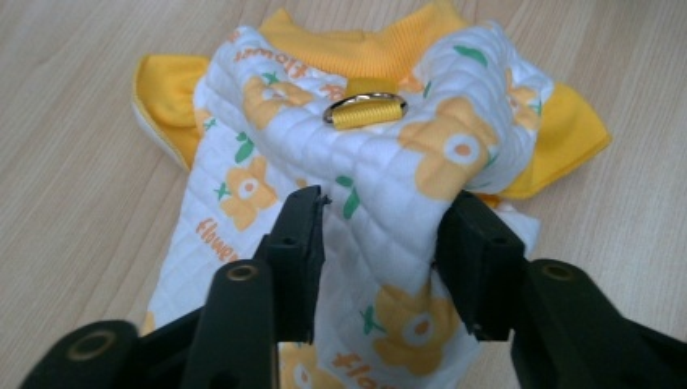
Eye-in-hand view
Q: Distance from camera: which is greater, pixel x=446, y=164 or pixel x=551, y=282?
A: Pixel x=446, y=164.
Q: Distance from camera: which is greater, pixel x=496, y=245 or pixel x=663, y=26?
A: Pixel x=663, y=26.
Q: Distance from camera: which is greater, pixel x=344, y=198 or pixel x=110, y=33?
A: Pixel x=110, y=33.
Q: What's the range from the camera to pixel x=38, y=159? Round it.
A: 19 cm.
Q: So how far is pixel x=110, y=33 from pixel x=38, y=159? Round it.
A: 8 cm.
